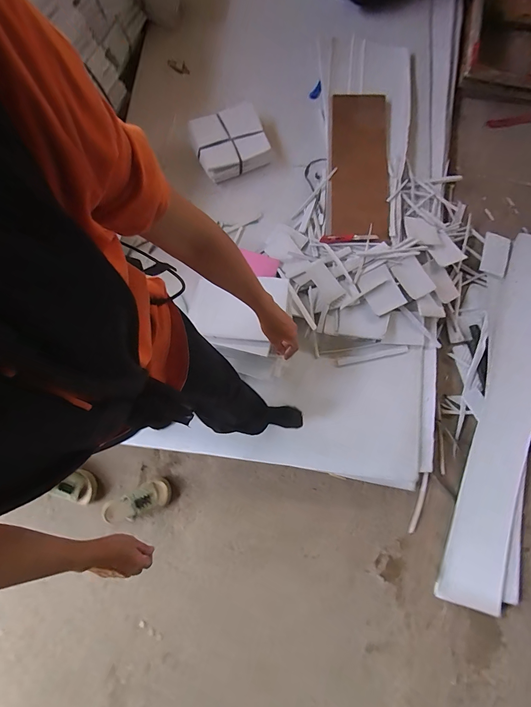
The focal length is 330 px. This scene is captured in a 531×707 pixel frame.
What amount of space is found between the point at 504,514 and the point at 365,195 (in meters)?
1.281

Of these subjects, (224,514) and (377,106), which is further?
(377,106)

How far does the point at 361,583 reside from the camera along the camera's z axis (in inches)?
44.74

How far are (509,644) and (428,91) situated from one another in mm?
2092

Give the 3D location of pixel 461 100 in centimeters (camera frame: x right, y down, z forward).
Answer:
(90.0, -116.1, 151.3)

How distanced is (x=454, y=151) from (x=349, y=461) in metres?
1.541

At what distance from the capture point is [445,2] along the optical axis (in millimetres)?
1521

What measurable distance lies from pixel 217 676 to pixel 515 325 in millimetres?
1638

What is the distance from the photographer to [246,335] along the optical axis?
0.991 meters

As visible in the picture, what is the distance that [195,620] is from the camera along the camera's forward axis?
3.660 feet

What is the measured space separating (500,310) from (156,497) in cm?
149.7

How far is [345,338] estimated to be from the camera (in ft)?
3.973

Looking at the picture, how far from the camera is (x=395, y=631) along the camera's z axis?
1.113 meters

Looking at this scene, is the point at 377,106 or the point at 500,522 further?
the point at 377,106

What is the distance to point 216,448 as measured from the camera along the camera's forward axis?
3.850 ft

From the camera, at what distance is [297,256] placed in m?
1.258

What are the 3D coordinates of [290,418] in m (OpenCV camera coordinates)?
(0.086, 0.219, 1.110)

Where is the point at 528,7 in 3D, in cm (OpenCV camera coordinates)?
(119.0, -156.8, 149.1)

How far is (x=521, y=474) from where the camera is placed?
113.8 centimetres

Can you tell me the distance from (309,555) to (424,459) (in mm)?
532

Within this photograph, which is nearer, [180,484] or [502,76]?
[180,484]
